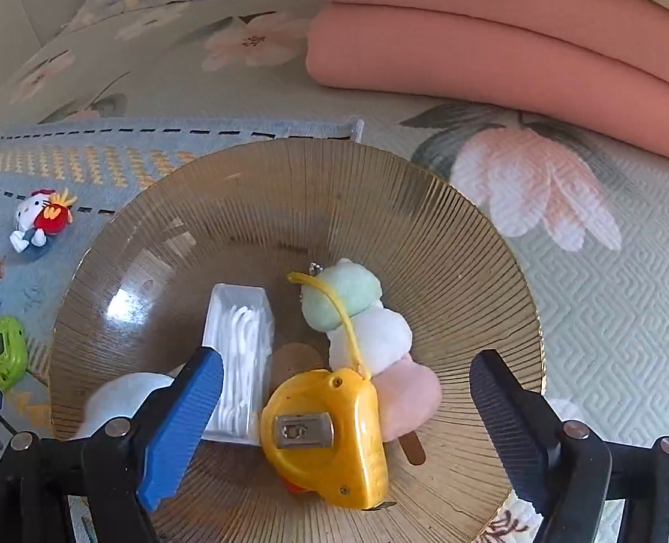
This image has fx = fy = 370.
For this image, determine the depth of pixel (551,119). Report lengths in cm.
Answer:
34.4 centimetres
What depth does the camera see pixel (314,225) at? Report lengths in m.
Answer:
0.260 metres
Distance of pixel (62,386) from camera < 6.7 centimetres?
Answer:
no
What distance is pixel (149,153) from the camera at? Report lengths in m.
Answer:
0.353 metres
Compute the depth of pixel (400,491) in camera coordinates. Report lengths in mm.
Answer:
165 millimetres
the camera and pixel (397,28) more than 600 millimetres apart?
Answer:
no
